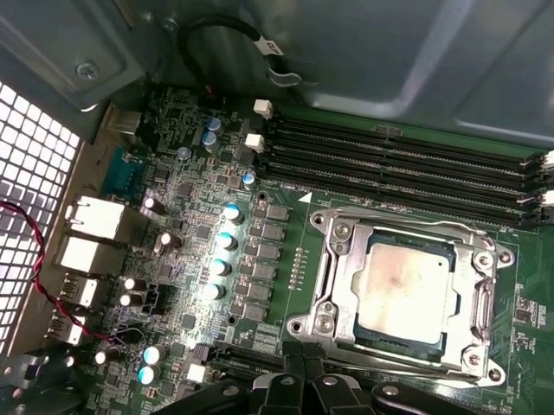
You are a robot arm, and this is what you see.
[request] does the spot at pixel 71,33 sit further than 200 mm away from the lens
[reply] No.
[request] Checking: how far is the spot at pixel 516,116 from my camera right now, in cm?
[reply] ~16.4 cm.
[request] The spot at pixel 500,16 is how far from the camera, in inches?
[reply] ~4.6 in.
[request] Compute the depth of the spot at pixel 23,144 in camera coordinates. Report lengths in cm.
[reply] ~13.1 cm.
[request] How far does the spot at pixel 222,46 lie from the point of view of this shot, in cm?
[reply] ~16.3 cm.
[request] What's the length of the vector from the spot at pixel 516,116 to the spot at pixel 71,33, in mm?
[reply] ~194 mm.
